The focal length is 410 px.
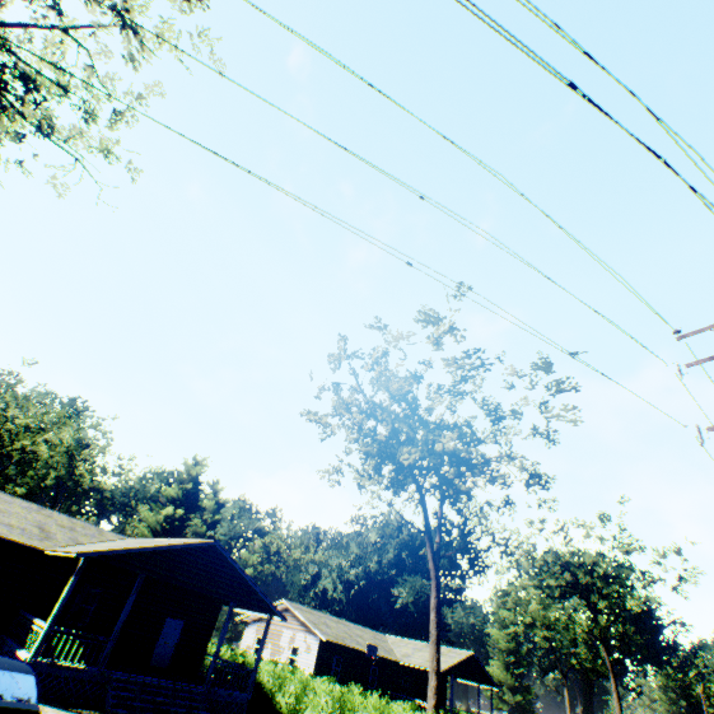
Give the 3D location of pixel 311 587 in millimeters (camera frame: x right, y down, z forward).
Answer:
(-7049, 35007, 60496)

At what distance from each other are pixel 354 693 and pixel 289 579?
156ft

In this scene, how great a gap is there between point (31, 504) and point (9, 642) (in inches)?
339

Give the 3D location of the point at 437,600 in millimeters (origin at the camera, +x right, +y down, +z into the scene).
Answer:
(4503, 13834, 22948)

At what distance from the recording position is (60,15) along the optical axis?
11.6 metres

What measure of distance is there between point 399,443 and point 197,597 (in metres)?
15.0

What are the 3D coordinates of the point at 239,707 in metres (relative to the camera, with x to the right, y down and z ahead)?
(-5.57, 16.61, 18.60)

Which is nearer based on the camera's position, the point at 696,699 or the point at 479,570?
the point at 479,570

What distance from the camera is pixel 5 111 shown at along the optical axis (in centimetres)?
1600

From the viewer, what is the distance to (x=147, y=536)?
5518 cm

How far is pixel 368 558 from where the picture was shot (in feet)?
194

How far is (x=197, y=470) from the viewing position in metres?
62.4

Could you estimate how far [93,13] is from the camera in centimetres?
1234

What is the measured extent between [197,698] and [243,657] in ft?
35.7

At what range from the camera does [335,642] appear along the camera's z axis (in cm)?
3225

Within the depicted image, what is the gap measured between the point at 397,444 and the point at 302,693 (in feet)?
48.6

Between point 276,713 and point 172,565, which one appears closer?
point 172,565

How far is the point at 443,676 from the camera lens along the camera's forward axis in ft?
141

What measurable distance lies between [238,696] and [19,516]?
1406cm

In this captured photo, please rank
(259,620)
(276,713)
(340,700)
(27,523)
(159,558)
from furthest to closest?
1. (259,620)
2. (276,713)
3. (340,700)
4. (27,523)
5. (159,558)

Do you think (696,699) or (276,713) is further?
(696,699)

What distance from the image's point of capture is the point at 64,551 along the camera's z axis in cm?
1589

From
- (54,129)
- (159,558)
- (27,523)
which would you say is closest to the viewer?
(54,129)
